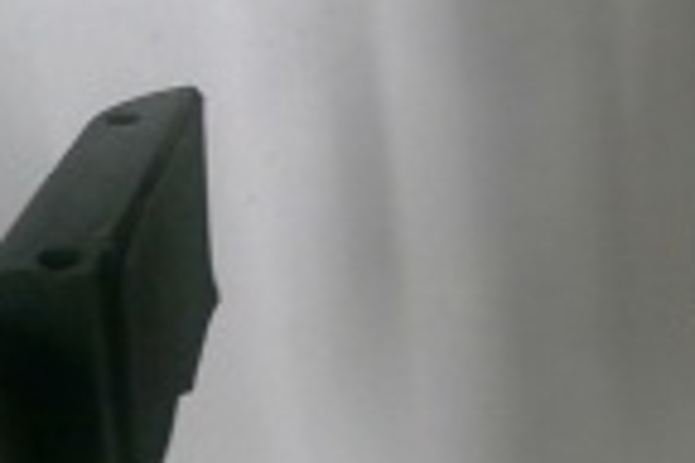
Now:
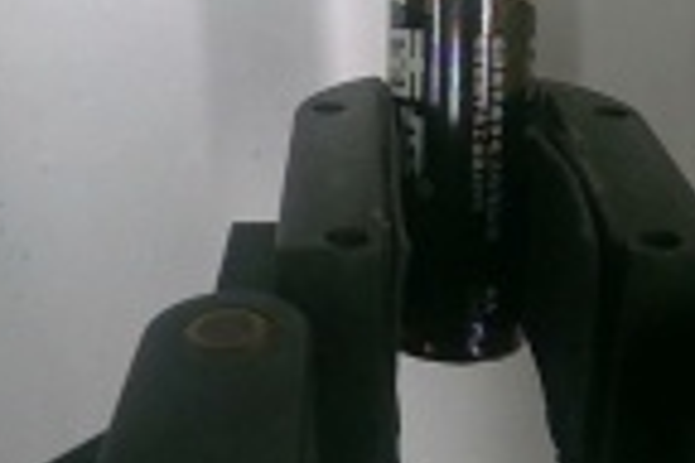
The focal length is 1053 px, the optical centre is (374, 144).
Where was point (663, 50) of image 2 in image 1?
[611, 88]
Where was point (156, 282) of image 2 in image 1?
hidden
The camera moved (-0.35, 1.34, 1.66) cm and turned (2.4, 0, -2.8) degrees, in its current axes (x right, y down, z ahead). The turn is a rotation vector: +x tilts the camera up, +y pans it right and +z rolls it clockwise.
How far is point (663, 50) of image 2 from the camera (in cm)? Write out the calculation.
Same point in image 1: (611, 88)
Lens distortion: small
Corrected for the turn = (611, 88) rotated by (-2.4, 0, 2.8) degrees = (612, 144)
Shift in y = 144 − 50 = 94 px
Pixels from centre = 144 − 144 = 0 px
Depth = (focal length × move down − pixels from centre × move ahead) ÷ shift = (1053 × 1.34 − 0 × 1.66) ÷ 94 = (1411.02 − 0) ÷ 94 = 1411.02 ÷ 94 = 15.0 cm
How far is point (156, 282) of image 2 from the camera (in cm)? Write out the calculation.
Same point in image 1: hidden, so can't triangulate
Estimated depth ≈ 15.0 cm
